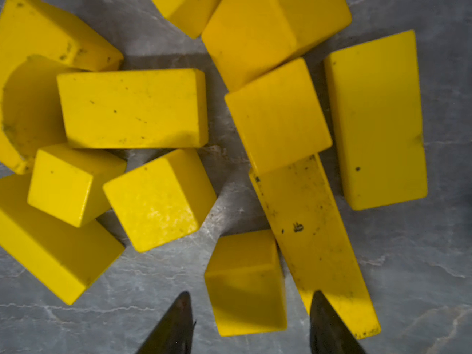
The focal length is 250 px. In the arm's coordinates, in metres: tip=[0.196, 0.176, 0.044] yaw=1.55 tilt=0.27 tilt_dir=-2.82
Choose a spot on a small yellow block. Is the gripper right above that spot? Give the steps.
Small yellow block: at (245, 283)
Where the gripper would land: (251, 297)
Offset right in the image ~ -0.002 m
Offset up in the image ~ 0.006 m
Image right, in the arm's axes = (cos(yaw), sin(yaw)) = (cos(1.55), sin(1.55)) = (0.021, 1.000)
Image up, in the arm's axes = (-sin(yaw), cos(yaw)) = (-1.000, 0.021)
Move = offset right * image right + offset up * image up = -0.002 * (0.021, 1.000) + 0.006 * (-1.000, 0.021) = (-0.006, -0.002) m
Goal = tip + move = (0.196, 0.176) + (-0.006, -0.002) = (0.190, 0.174) m
Distance to move = sqrt((-0.006)**2 + (-0.002)**2) = 0.006 m
Lined up (within 0.02 m)? 0.006 < 0.02, so yes
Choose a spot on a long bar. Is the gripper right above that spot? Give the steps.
Long bar: at (313, 235)
Where the gripper would land: (251, 297)
Offset right in the image ~ 0.026 m
Offset up in the image ~ 0.021 m
Image right, in the arm's axes = (cos(yaw), sin(yaw)) = (cos(1.55), sin(1.55)) = (0.021, 1.000)
Image up, in the arm's axes = (-sin(yaw), cos(yaw)) = (-1.000, 0.021)
Move = offset right * image right + offset up * image up = 0.026 * (0.021, 1.000) + 0.021 * (-1.000, 0.021) = (-0.020, 0.026) m
Goal = tip + move = (0.196, 0.176) + (-0.020, 0.026) = (0.176, 0.202) m
Distance to move = sqrt((-0.020)**2 + 0.026**2) = 0.033 m
Lined up (within 0.02 m)? 0.033 >= 0.02, so no
